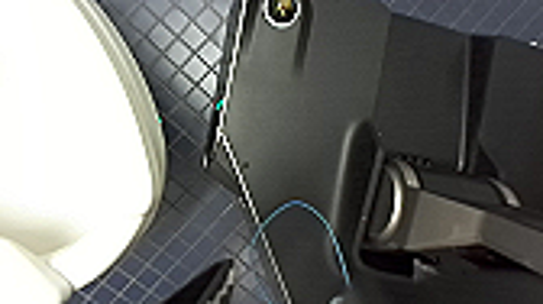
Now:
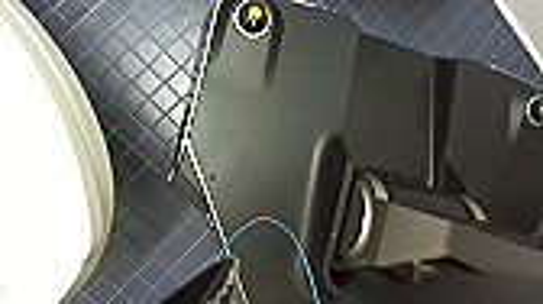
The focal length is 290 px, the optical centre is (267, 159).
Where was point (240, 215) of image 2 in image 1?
[273, 199]
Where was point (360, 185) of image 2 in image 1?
[390, 172]
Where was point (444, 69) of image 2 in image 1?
[480, 47]
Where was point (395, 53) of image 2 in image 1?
[428, 32]
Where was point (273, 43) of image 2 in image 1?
[302, 32]
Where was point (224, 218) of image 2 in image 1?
[259, 205]
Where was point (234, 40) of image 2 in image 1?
[263, 31]
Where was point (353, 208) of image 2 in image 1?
[383, 194]
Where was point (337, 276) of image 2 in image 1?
[366, 256]
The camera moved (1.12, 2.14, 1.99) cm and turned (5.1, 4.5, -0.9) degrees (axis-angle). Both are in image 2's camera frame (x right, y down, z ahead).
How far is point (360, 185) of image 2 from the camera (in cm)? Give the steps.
Same point in image 1: (390, 172)
Lens distortion: small
Corrected for the turn = (390, 172) rotated by (-5.1, -4.5, 0.9) degrees = (364, 199)
Parallax in y = 199 − 185 = 14 px
Pixels from centre = 199 − 159 = 40 px
Depth = (focal length × move down − pixels from centre × move ahead) ÷ parallax = (290 × 2.14 − 40 × 1.99) ÷ 14 = (620.6 − 79.6) ÷ 14 = 541 ÷ 14 = 38.6 cm
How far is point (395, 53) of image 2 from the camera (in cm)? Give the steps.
Same point in image 1: (428, 32)
Lens distortion: small
Corrected for the turn = (428, 32) rotated by (-5.1, -4.5, 0.9) degrees = (396, 68)
Parallax in y = 68 − 53 = 15 px
Pixels from centre = 68 − 159 = -91 px
Depth = (focal length × move down − pixels from centre × move ahead) ÷ parallax = (290 × 2.14 − (-91) × 1.99) ÷ 15 = (620.6 − (-181.09)) ÷ 15 = 801.69 ÷ 15 = 53.4 cm
